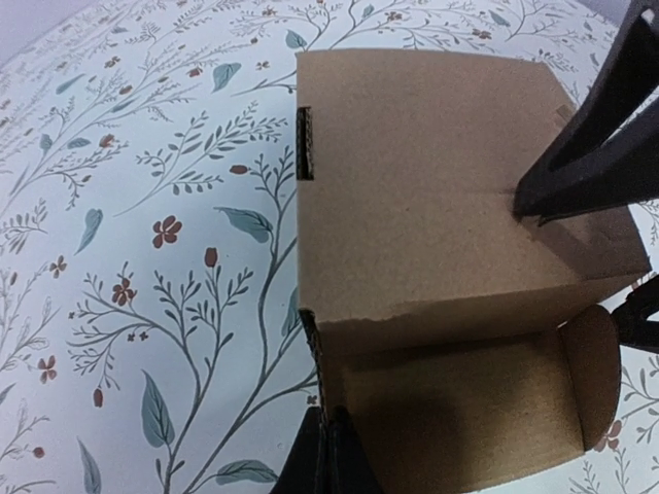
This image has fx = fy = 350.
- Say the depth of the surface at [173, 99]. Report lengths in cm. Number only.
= 20.4
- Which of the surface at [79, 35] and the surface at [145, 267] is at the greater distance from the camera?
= surface at [79, 35]
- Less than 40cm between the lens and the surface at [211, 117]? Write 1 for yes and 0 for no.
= 1
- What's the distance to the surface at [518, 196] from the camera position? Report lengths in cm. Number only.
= 8.9
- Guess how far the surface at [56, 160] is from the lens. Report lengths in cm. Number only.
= 18.6
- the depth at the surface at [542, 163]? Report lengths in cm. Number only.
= 8.4
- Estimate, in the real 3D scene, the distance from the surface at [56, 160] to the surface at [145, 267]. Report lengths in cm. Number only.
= 12.6
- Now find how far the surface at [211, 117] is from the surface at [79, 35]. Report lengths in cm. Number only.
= 27.5
